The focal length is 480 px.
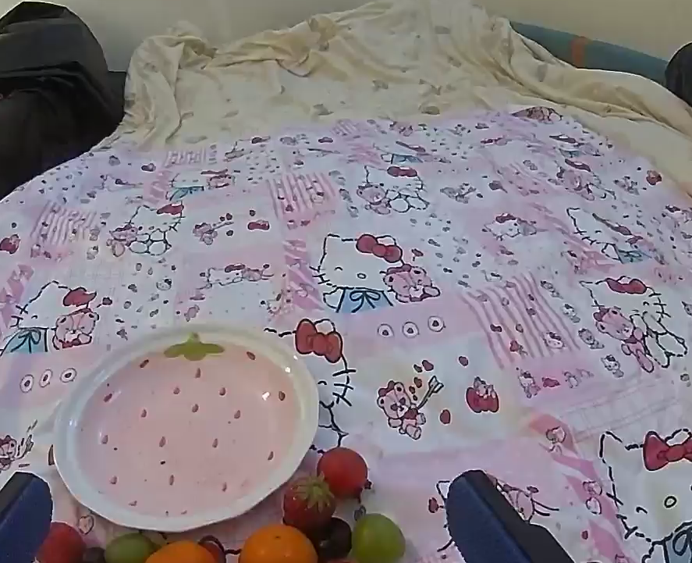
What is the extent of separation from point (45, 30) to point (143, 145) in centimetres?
59.2

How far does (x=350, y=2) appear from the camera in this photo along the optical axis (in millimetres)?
1490

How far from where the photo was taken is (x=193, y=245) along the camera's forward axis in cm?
55.2

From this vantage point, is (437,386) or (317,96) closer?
(437,386)

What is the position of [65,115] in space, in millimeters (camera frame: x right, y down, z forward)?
(-697, -457, 1040)

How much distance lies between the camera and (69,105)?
3.460ft

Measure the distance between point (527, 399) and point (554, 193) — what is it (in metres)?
0.398

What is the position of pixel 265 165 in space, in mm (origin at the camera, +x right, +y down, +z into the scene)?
(-123, -187, 746)

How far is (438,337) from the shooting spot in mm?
393

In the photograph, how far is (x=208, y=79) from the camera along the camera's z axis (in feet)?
4.330

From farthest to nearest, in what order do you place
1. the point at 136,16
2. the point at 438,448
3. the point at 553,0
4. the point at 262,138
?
the point at 136,16 > the point at 553,0 > the point at 262,138 > the point at 438,448

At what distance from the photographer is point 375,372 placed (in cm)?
37.3

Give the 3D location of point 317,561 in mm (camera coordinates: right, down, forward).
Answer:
(-10, 154, 236)

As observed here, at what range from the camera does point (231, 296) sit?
45.4 cm

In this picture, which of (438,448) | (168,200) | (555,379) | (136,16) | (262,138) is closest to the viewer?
(438,448)

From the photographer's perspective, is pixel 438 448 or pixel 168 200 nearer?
pixel 438 448

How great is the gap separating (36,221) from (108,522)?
0.466m

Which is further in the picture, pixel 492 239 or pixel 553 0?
pixel 553 0

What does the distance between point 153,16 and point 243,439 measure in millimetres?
1535

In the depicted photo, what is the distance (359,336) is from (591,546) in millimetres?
243

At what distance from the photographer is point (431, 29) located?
4.547 feet

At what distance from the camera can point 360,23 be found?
1.383 metres

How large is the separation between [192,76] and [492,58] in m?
0.896
